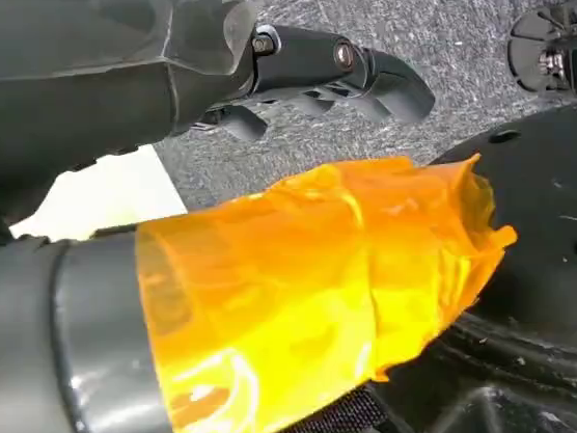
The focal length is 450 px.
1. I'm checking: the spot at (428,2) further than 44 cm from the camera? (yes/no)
yes
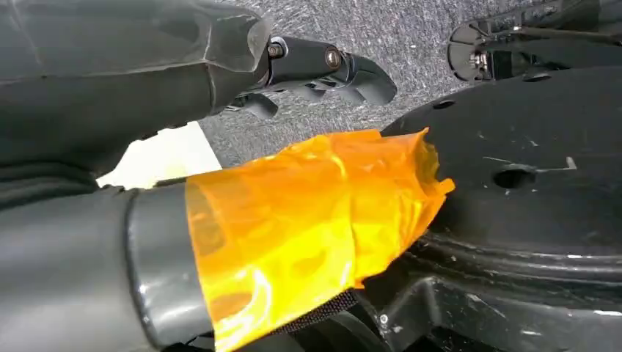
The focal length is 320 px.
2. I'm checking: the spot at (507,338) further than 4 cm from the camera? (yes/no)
yes
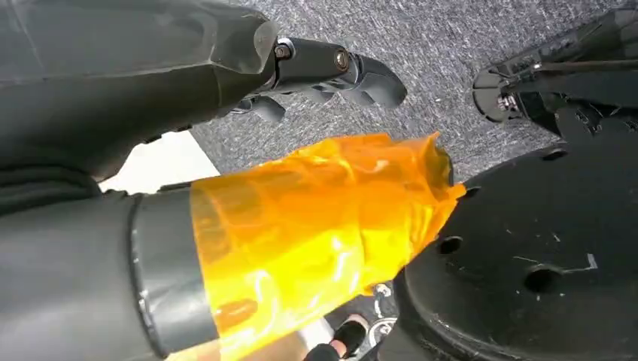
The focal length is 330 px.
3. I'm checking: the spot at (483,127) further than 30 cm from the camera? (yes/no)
yes
